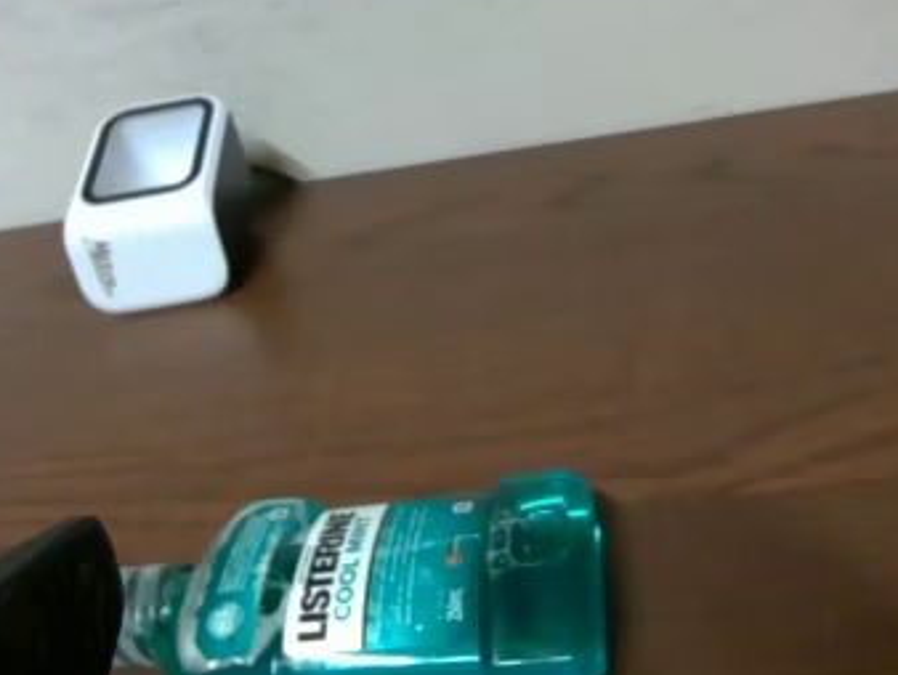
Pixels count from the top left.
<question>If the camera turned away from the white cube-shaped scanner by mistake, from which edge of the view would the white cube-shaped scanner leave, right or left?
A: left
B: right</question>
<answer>A</answer>
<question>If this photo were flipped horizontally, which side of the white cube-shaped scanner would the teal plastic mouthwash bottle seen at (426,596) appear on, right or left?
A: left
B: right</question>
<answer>A</answer>
